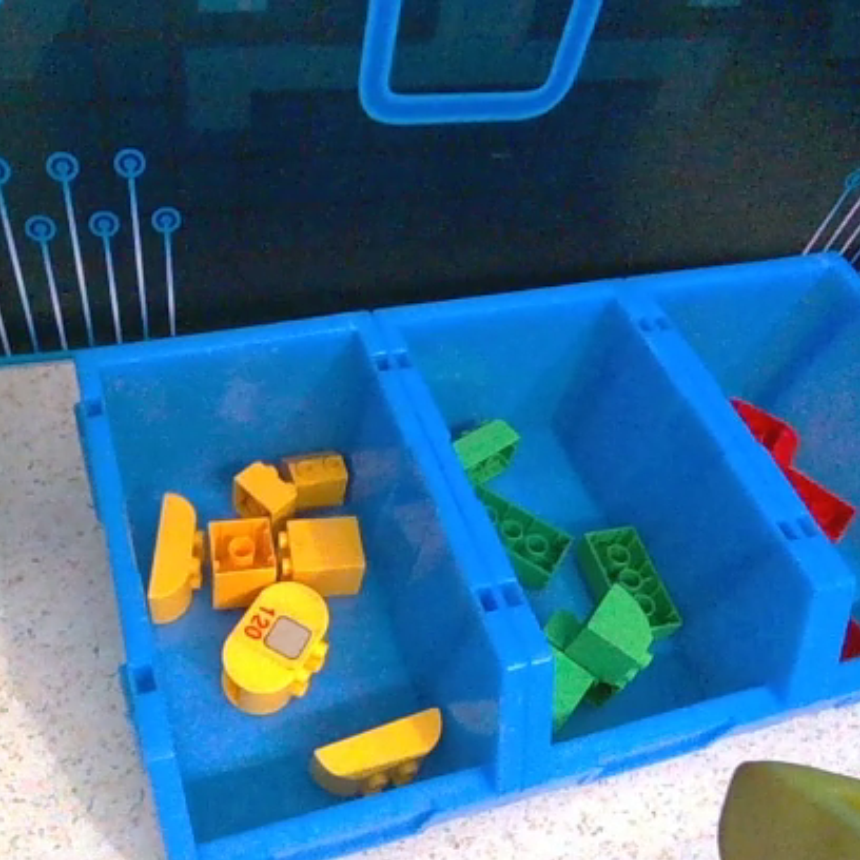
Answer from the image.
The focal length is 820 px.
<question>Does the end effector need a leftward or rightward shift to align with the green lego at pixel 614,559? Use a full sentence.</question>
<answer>To grasp the green lego at pixel 614,559, the jaws have to slide right.</answer>
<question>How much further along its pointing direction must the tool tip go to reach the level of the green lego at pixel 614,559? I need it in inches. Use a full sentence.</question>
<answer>Moving straight along its axis, the tool tip reaches the level of the green lego at pixel 614,559 after 13.5 inches.</answer>
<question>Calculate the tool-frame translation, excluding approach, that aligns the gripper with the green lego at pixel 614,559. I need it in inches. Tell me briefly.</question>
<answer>You'd move 6.6 inches to the right and 6.7 inches down.</answer>
